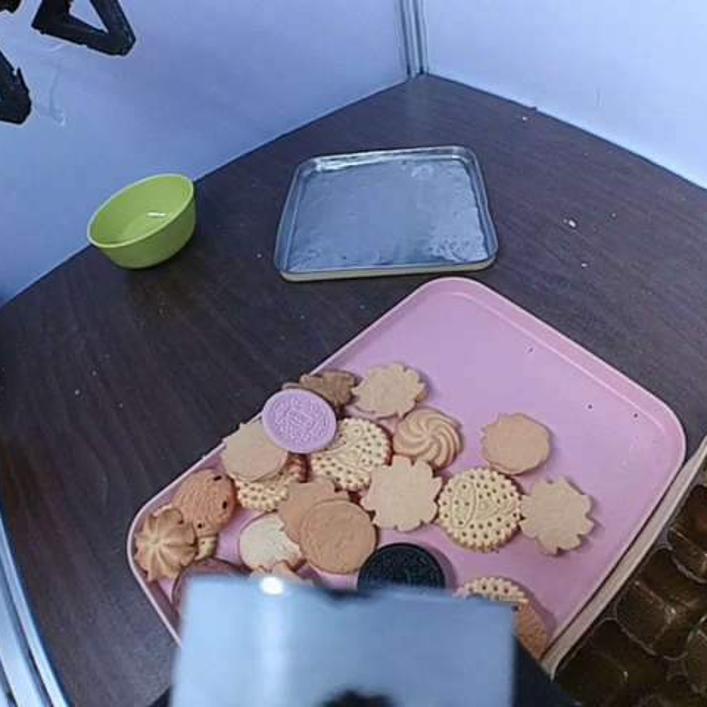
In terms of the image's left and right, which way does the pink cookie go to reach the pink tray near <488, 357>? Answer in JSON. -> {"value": "right"}
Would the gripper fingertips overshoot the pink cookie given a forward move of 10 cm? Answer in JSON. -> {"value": false}
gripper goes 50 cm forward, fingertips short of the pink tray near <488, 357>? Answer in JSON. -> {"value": false}
